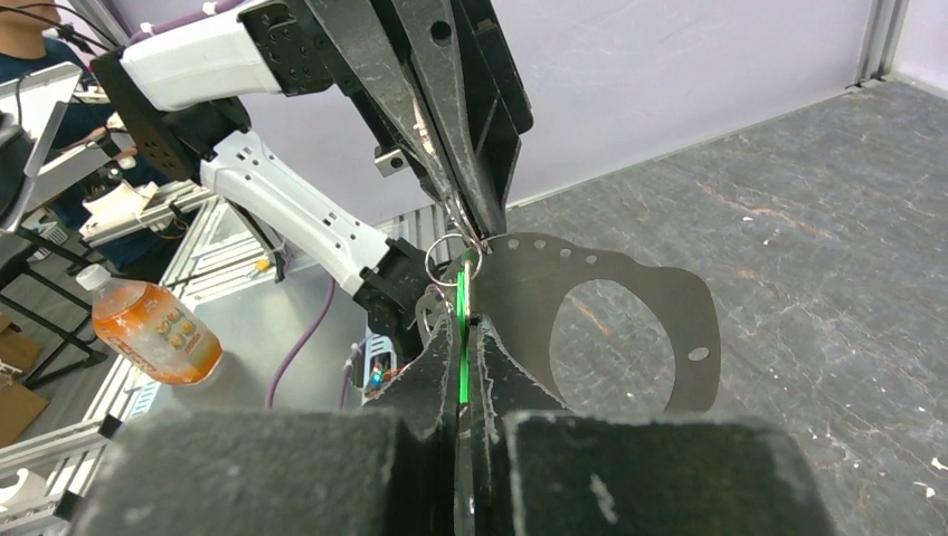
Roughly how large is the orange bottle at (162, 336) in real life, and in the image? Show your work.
True span: about 20.2 cm
Endpoints: (79, 273), (210, 372)
Apparent span = sqrt((210 - 79)^2 + (372 - 273)^2) = 164 px
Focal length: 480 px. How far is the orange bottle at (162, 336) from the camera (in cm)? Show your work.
Depth = focal length * true span / apparent span = 480 * 20.2 / 164 = 59.1 cm
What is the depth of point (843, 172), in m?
0.60
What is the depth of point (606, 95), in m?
0.75
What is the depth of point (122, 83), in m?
0.40
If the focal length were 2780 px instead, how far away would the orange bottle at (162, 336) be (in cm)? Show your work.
Depth = focal length * true span / apparent span = 2780 * 20.2 / 164 = 342.4 cm
